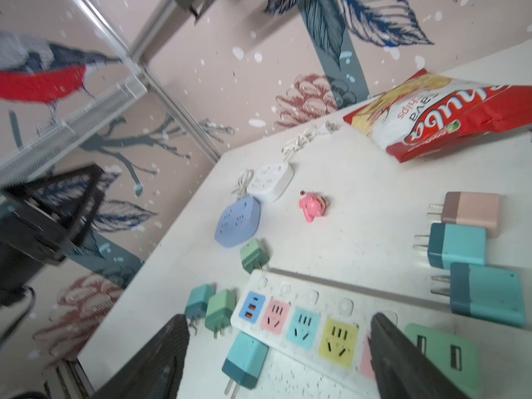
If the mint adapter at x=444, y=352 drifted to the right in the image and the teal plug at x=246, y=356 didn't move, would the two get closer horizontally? No
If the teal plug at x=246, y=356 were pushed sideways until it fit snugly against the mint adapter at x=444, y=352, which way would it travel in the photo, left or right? Right
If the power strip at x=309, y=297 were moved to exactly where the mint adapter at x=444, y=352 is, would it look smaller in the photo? No
